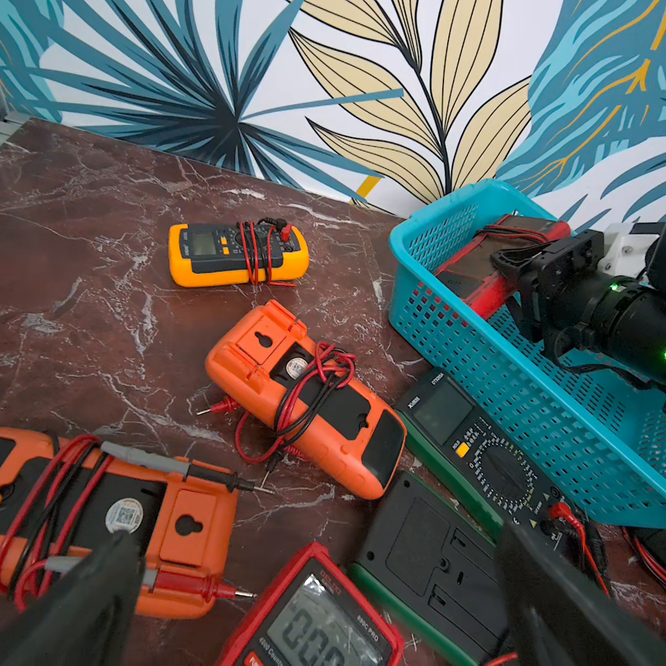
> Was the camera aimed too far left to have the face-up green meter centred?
yes
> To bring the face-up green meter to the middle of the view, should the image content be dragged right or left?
left
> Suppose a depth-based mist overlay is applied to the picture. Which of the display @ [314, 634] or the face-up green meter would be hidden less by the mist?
the display
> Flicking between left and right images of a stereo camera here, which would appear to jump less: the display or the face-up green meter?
the face-up green meter
